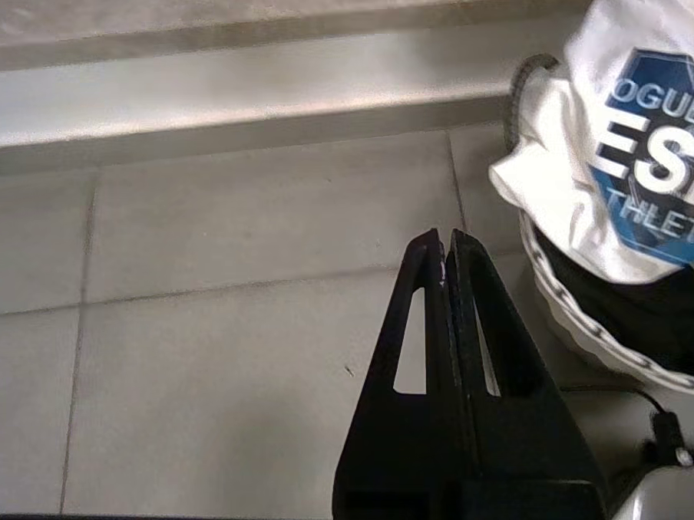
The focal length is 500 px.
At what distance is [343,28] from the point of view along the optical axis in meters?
0.62

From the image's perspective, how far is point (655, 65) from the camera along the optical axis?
34.1 cm

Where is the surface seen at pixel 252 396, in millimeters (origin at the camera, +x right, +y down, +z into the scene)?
(-134, 196, 731)

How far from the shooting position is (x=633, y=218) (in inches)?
14.10

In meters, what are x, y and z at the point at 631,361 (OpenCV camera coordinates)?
(0.229, 0.082, 0.378)

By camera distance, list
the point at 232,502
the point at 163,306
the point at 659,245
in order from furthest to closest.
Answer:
the point at 163,306, the point at 232,502, the point at 659,245

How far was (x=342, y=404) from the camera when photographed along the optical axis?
711 millimetres

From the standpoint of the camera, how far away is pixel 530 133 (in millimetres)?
401

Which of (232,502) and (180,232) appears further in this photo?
(180,232)

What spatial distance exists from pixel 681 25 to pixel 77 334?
0.84 meters

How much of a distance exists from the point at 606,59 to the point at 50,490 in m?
0.84

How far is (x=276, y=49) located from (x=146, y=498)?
2.083 feet

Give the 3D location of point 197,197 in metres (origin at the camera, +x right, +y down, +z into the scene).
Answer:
(-0.243, -0.103, 0.852)

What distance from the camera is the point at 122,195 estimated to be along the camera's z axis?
867mm

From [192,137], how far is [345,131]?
24.6 centimetres

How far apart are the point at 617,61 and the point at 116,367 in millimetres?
746

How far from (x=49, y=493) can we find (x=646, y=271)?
787 mm

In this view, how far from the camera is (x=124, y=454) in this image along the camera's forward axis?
72.0cm

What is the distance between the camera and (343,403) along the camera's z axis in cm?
71.0

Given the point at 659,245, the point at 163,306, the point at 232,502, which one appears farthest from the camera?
the point at 163,306

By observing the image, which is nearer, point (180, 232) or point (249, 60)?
point (249, 60)

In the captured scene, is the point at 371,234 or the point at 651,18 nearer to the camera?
the point at 651,18

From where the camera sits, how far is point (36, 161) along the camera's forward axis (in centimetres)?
86.9
